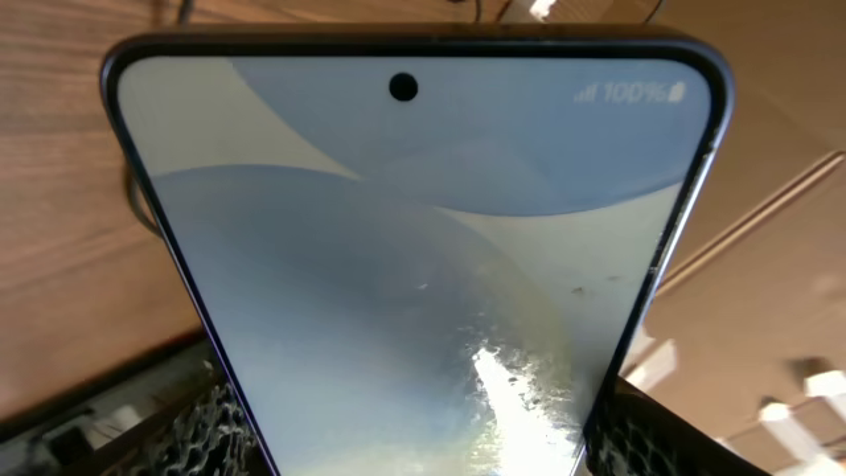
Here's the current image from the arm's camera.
[request] which direction should the robot hand go, and how much, to face the phone seen at (421,184) straight on
[centimeters] No need to be exact.
[reply] right: 0 cm, up: 5 cm
